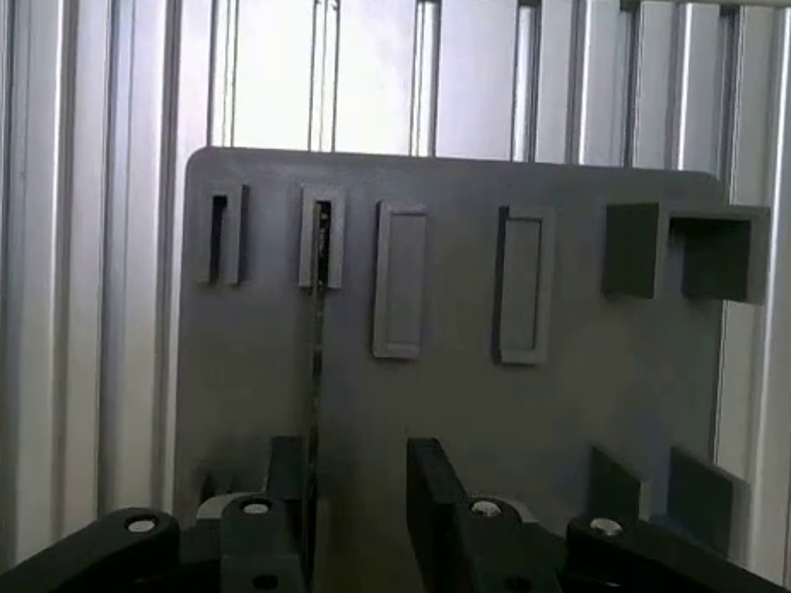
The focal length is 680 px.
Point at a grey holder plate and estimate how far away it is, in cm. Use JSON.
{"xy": [501, 328], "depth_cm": 25.0}
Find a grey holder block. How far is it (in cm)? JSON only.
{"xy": [721, 240], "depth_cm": 23.7}
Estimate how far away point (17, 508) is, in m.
0.263
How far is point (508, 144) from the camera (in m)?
0.263
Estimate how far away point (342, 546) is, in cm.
25.9
